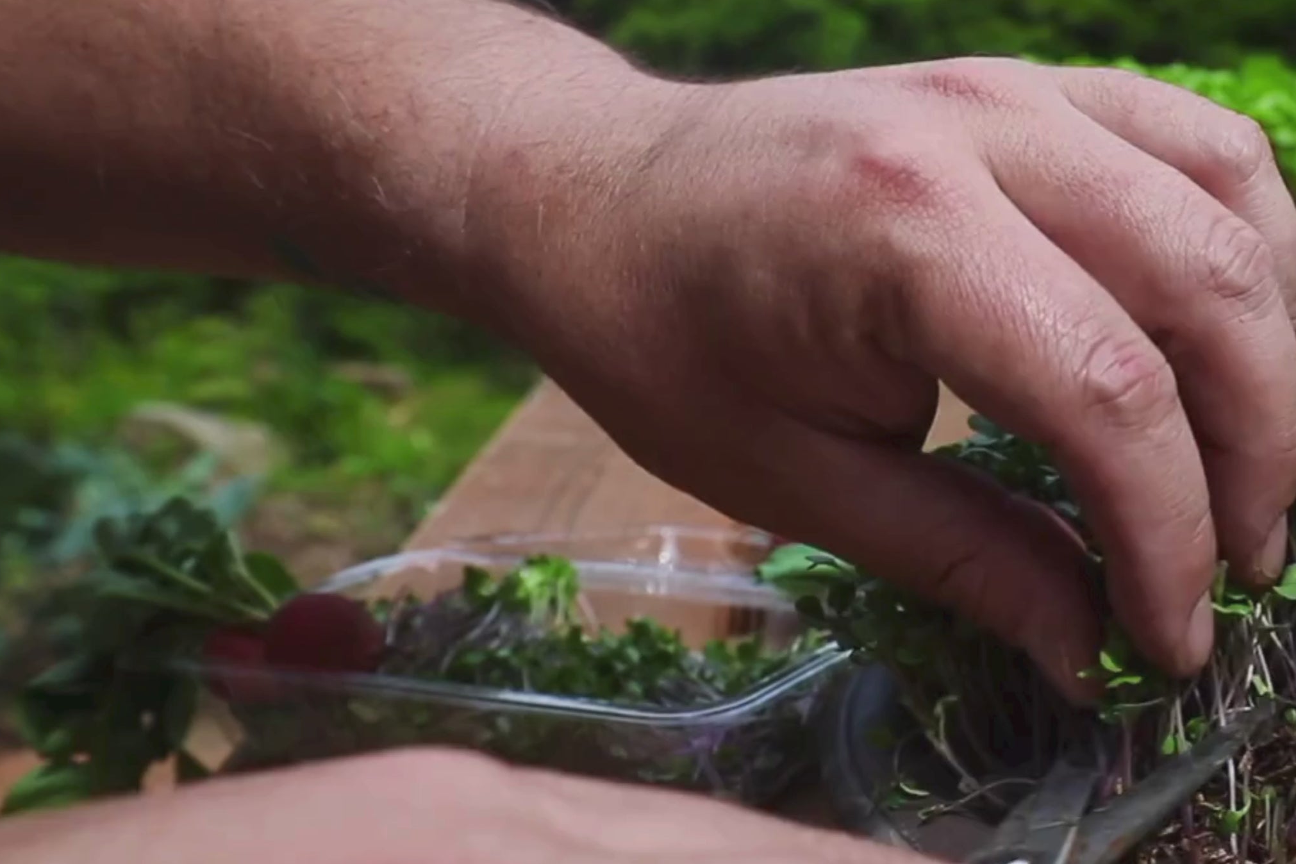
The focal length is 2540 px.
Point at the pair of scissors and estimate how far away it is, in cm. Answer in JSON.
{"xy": [1107, 832], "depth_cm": 41.7}
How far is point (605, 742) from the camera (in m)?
0.487
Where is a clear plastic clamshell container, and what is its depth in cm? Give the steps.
Position in the image: (543, 719)
Edges: (203, 695), (843, 655)
Size in pixels = √((843 − 203)² + (695 − 655)²) = 641 px
Real size ≈ 12.9 cm
Depth = focal length × real size ÷ size in pixels = 2540 × 12.9 ÷ 641 = 51.1 cm
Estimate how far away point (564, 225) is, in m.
0.475
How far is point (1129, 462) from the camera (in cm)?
41.2
